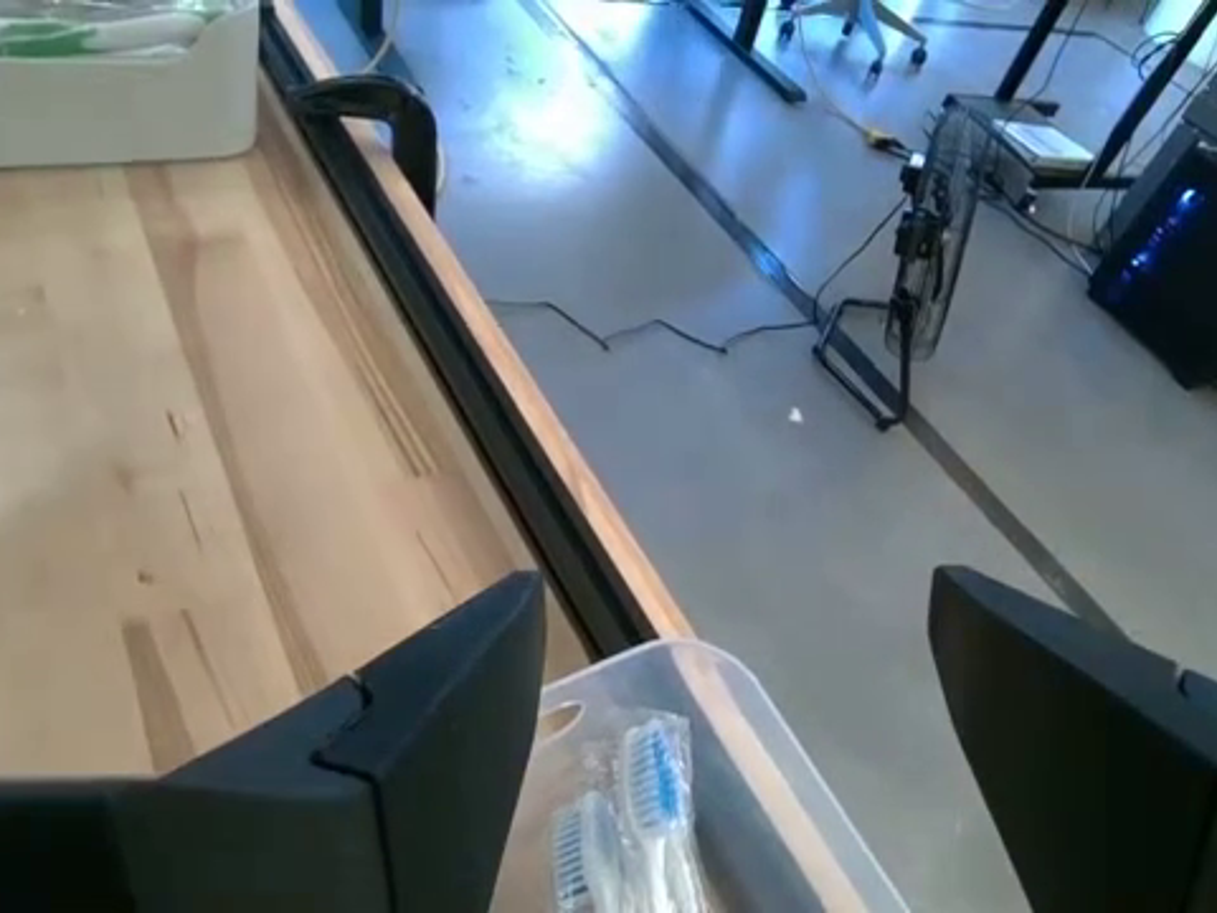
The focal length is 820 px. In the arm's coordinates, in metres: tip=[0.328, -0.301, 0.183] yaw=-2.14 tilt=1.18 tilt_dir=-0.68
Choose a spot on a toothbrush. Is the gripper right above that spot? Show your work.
Toothbrush: pixel (655, 802)
Where the gripper would land: below the picture
Error right in the picture: about 0.016 m
Error up in the picture: about 0.027 m
Picture right, in the arm's axes = (cos(yaw), sin(yaw)) = (cos(-2.14), sin(-2.14)) = (-0.539, -0.842)
Picture up, in the arm's axes = (-sin(yaw), cos(yaw)) = (0.842, -0.539)
Move = error right * picture right + error up * picture up = 0.016 * (-0.539, -0.842) + 0.027 * (0.842, -0.539) = (0.014, -0.028) m
Target = tip + move = (0.328, -0.301) + (0.014, -0.028) = (0.342, -0.329) m
Length of the move = sqrt(0.014^2 + (-0.028)^2) = 0.031 m
Lined up (within 0.02 m)? 0.031 >= 0.02, so no
